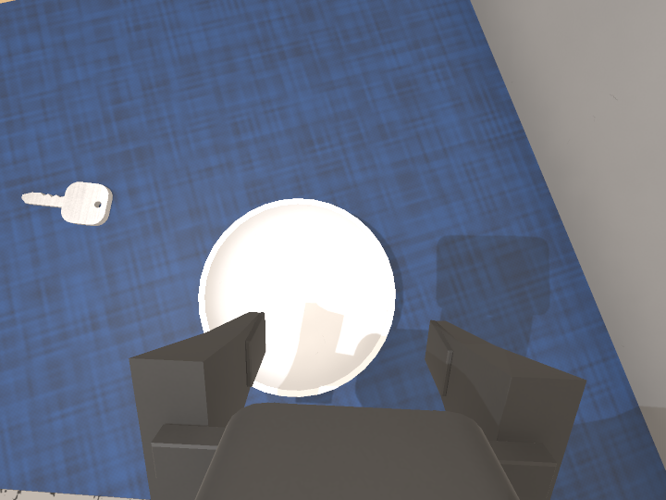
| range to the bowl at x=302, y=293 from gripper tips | 6.2 cm. |
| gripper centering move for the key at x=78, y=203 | 15.7 cm left, 4.4 cm up. |
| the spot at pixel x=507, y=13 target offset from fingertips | 10.1 cm right, 15.7 cm up, 11.7 cm forward. |
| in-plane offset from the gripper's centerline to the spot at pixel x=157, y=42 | 12.3 cm left, 14.4 cm up. |
